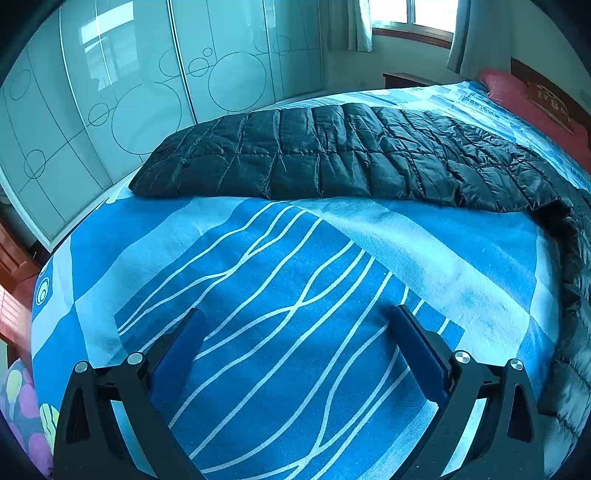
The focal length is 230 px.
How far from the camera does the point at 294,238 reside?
0.404ft

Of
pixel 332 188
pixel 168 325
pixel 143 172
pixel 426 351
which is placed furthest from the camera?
pixel 143 172

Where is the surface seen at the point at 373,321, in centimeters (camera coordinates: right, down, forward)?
(3.4, 3.3, 9.3)

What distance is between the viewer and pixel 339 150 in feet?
0.570

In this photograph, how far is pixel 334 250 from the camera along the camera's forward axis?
0.117 metres

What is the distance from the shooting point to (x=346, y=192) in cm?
14.6

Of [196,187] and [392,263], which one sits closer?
[392,263]

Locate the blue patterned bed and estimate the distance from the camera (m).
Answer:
[296, 314], 0.096 m

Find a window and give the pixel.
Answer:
(413, 14)

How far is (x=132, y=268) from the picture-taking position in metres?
0.115

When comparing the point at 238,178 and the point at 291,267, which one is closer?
the point at 291,267

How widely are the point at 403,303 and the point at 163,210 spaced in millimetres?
169

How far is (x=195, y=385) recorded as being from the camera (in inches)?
2.99

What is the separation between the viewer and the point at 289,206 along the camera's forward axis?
139 mm

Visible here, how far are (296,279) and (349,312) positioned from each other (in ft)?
0.097

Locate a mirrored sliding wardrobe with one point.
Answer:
(130,93)

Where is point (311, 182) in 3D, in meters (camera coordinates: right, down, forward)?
(0.010, -0.044, 0.151)

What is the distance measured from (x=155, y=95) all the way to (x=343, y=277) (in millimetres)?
1679

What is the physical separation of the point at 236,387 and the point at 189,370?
23mm

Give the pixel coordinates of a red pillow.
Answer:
(518,93)

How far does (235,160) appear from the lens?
0.172m
